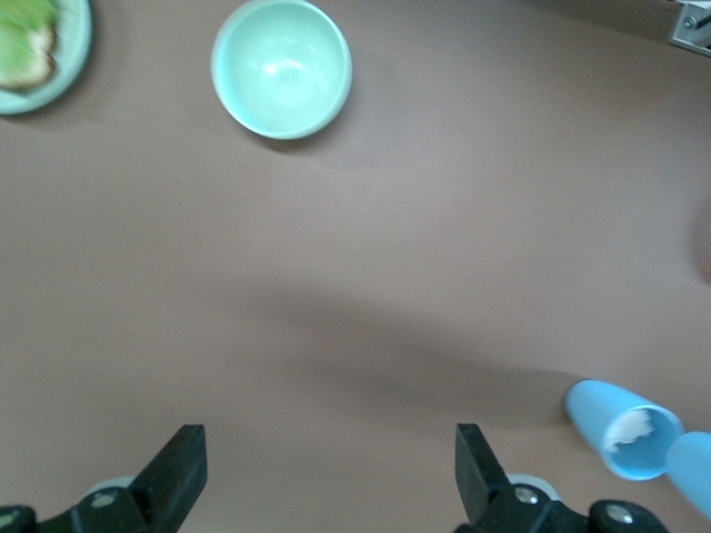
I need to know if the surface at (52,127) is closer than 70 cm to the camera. yes
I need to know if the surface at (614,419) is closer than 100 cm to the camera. yes
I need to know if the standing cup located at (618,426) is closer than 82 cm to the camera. yes
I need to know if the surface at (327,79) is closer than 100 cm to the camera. yes
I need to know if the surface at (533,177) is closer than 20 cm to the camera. no
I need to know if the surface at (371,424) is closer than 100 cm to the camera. yes
